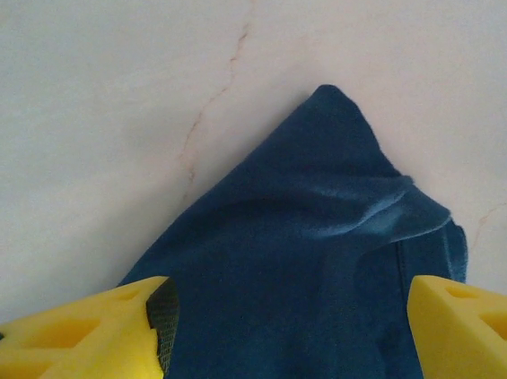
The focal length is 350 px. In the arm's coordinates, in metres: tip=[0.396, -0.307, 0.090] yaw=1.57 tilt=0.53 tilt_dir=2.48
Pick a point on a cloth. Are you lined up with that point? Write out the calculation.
Cloth: pixel (304, 254)
Spot straight below the gripper: (247, 243)
Gap right in the picture ≈ 0.026 m
Gap up in the picture ≈ -0.008 m
Picture right, in the arm's axes = (cos(yaw), sin(yaw)) = (cos(1.57), sin(1.57)) = (0.001, 1.000)
Picture up, in the arm's axes = (-sin(yaw), cos(yaw)) = (-1.000, 0.001)
Move = gap right × picture right + gap up × picture up = 0.026 × (0.001, 1.000) + (-0.008) × (-1.000, 0.001) = (0.008, 0.026) m
Target = tip + move = (0.396, -0.307) + (0.008, 0.026) = (0.404, -0.281) m
Distance to move = √(0.008² + 0.026²) = 0.027 m
Lined up (within 0.02 m)? 0.027 ≥ 0.02, so no
